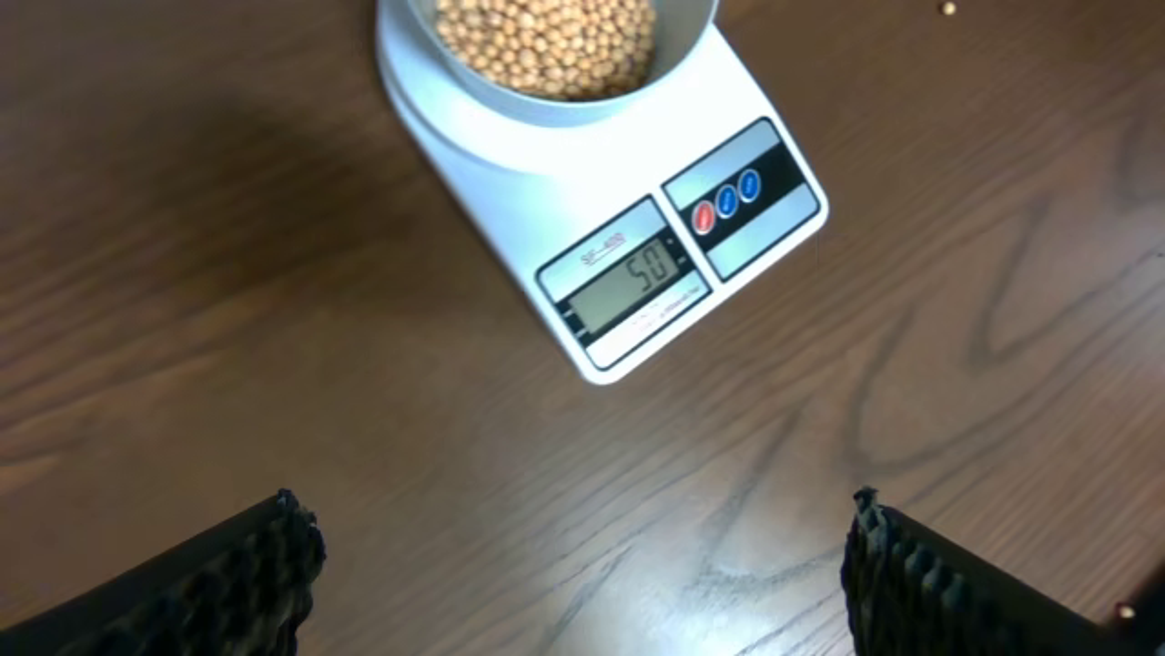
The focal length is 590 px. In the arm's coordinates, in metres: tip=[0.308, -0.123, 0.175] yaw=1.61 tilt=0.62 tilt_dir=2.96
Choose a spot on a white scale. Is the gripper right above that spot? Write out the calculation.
White scale: pixel (641, 208)
Spot straight below the gripper: (522, 459)
Offset right in the image ≈ 0.051 m
Offset up in the image ≈ 0.114 m
Image right, in the arm's axes = (cos(yaw), sin(yaw)) = (cos(1.61), sin(1.61)) = (-0.039, 0.999)
Image up, in the arm's axes = (-sin(yaw), cos(yaw)) = (-0.999, -0.039)
Move = offset right × image right + offset up × image up = 0.051 × (-0.039, 0.999) + 0.114 × (-0.999, -0.039) = (-0.116, 0.047) m
New position = tip + move = (0.308, -0.123) + (-0.116, 0.047) = (0.192, -0.076) m
Length of the move = √((-0.116)² + 0.047²) = 0.125 m
Lined up (within 0.02 m)? 0.125 ≥ 0.02, so no
